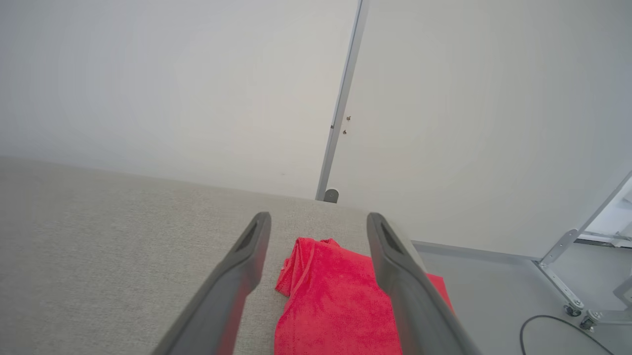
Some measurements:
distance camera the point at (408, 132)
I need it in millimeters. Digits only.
665

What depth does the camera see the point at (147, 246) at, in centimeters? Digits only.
30.2

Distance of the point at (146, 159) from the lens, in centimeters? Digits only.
62.4

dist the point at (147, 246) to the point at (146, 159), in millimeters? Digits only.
414

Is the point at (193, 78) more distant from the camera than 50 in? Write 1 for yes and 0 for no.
0

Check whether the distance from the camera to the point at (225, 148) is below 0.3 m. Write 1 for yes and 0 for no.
0

